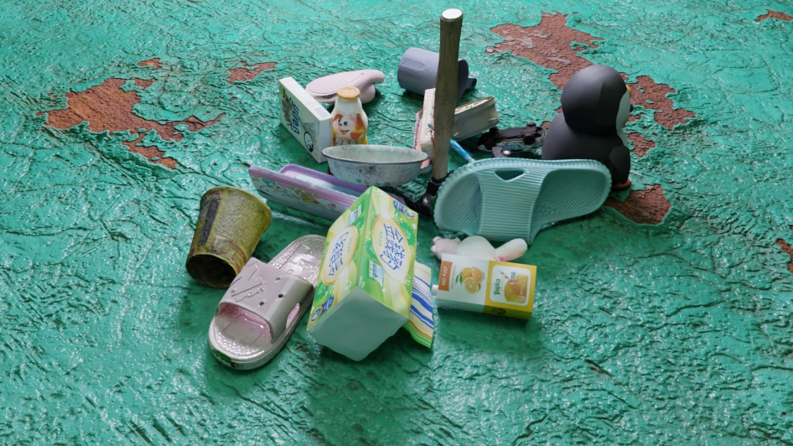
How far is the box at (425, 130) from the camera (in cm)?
124.6
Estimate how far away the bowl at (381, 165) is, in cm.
112.4
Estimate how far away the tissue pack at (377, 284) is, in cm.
93.6
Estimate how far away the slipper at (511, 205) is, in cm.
106.4
